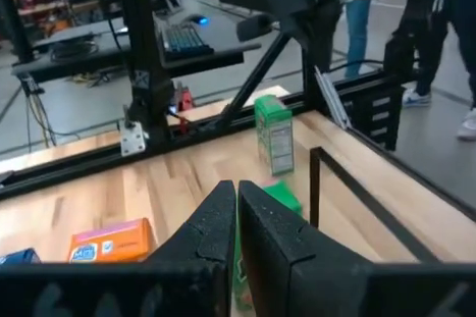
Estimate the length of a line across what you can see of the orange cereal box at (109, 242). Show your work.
Physical size ≈ 7.1 cm
Endpoints: (70, 246), (151, 238)
Size in the image = √((151 - 70)² + (246 - 238)²) = 81 px
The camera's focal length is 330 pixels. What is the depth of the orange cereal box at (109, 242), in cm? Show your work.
Distance = focal length · physical size / size in the image = 330 · 7.1 / 81 = 28.9 cm
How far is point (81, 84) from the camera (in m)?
3.944
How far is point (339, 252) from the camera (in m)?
0.061
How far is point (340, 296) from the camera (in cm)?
4.1
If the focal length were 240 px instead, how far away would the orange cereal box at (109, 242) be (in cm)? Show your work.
Distance = focal length · physical size / size in the image = 240 · 7.1 / 81 = 21.0 cm
